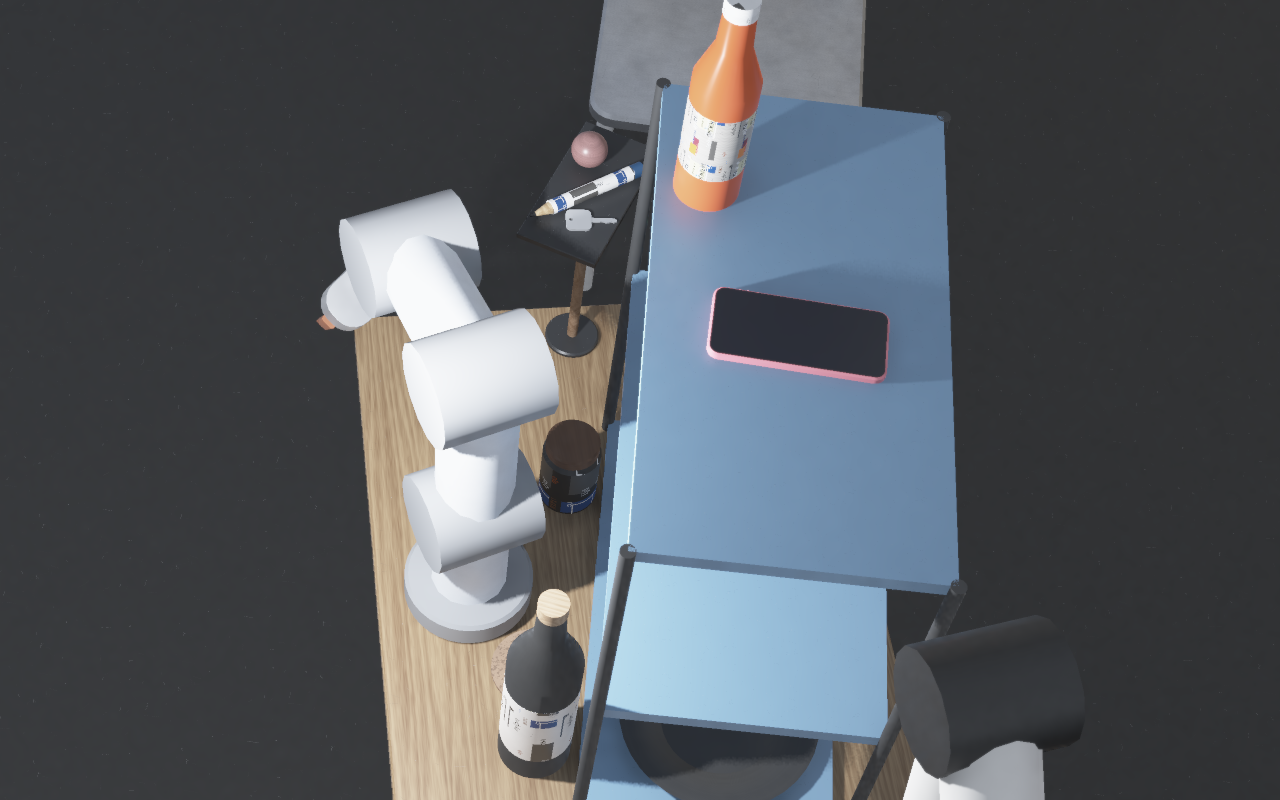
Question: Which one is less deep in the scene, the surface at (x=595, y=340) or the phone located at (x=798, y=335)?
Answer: That's the phone located at (x=798, y=335).

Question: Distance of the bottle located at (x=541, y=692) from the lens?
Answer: The bottle located at (x=541, y=692) sits about 1.93m away.

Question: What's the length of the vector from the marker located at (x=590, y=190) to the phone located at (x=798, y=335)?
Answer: Looks like 0.52m.

